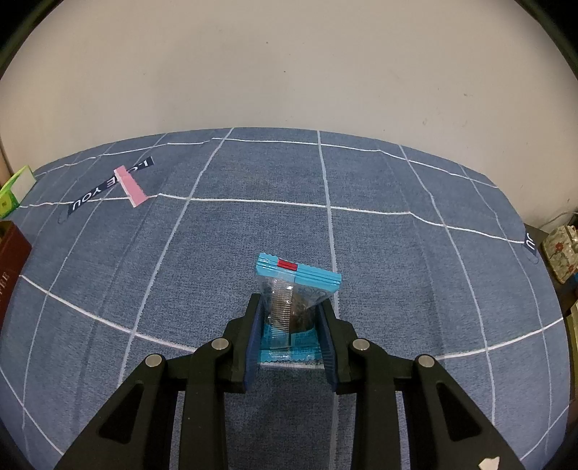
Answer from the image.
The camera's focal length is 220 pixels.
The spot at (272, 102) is 0.039 metres above the tabletop.
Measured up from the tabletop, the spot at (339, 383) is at 0.046 metres.
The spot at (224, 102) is 0.040 metres above the tabletop.
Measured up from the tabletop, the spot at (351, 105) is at 0.047 metres.
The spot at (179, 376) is 0.044 metres above the tabletop.
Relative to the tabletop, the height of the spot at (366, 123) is 0.024 metres.
